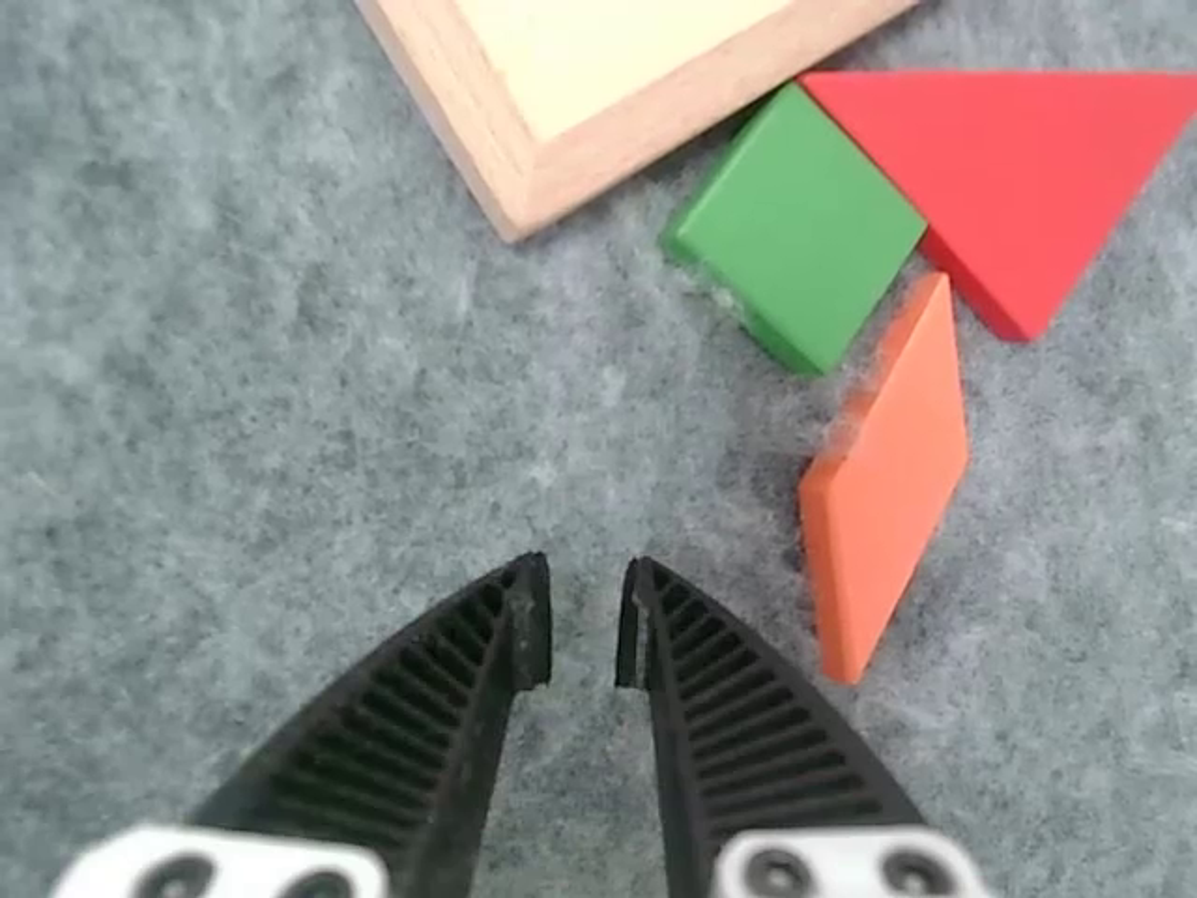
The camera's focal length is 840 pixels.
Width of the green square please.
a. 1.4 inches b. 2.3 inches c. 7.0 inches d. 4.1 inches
a. 1.4 inches
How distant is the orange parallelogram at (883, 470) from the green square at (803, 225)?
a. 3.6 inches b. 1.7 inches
b. 1.7 inches
